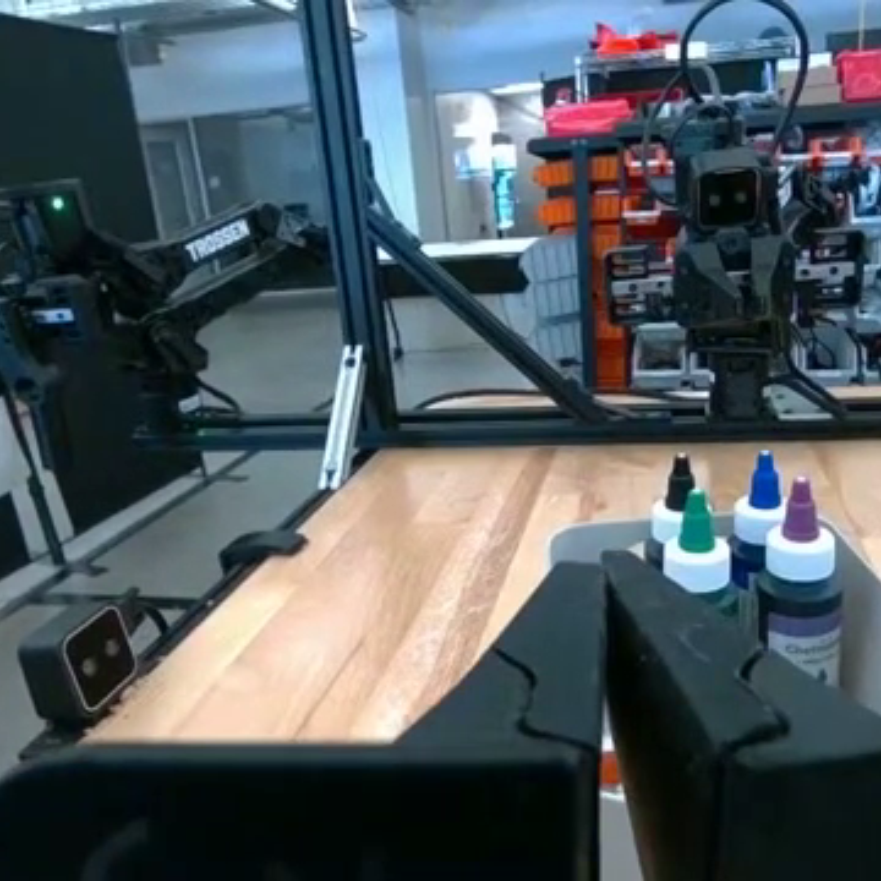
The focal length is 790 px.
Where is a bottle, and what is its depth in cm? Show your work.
Position in the image: (799, 595)
Opposite edges: (759, 581), (833, 581)
Span in pixels = 833 − 759 = 74 px
Real span ≈ 2.9 cm
Depth = focal length × real span ÷ span in pixels = 790 × 2.9 ÷ 74 = 31.0 cm
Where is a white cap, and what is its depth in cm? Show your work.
Position in the image: (696, 566)
Opposite edges: (663, 565), (727, 568)
Span in pixels = √((727 − 663)² + (568 − 565)²) = 64 px
Real span ≈ 2.6 cm
Depth = focal length × real span ÷ span in pixels = 790 × 2.6 ÷ 64 = 32.1 cm
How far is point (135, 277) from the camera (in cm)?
66.8
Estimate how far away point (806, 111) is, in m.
2.07
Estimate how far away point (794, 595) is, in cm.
32.5
